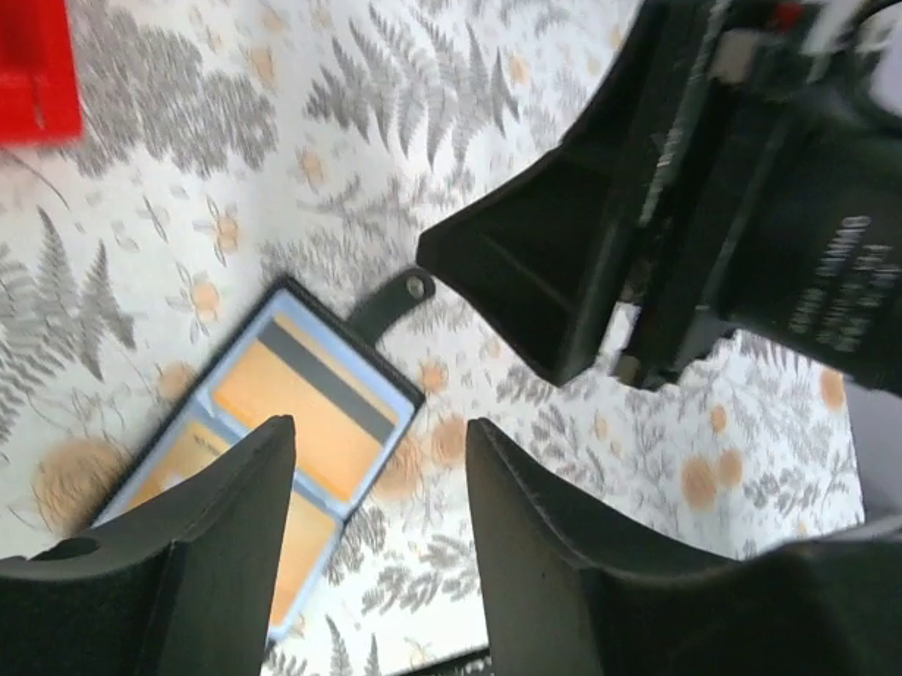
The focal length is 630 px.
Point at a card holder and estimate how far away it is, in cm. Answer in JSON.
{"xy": [298, 367], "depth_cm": 30.4}
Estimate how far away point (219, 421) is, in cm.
28.2
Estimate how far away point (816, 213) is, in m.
0.139
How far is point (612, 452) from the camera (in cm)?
42.1
